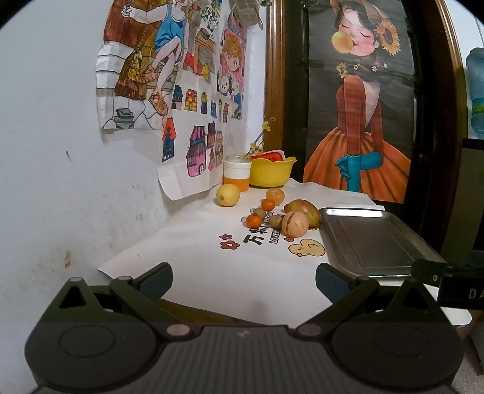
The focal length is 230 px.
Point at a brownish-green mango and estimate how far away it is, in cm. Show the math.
Location: (305, 210)
Opposite edges: (289, 202), (320, 220)
Size in pixels = √((320 − 289)² + (220 − 202)²) = 36 px
True size ≈ 7.2 cm
Depth = focal length × true size ÷ size in pixels = 230 × 7.2 ÷ 36 = 46.0 cm
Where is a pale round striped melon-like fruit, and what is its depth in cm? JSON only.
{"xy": [294, 223], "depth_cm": 38.2}
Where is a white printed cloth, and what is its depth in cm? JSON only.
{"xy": [193, 242], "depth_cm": 34.7}
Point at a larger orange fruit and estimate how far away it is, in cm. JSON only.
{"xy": [275, 196], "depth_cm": 55.6}
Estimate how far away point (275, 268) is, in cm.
29.3
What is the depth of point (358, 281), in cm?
9.2
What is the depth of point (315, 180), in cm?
109.0
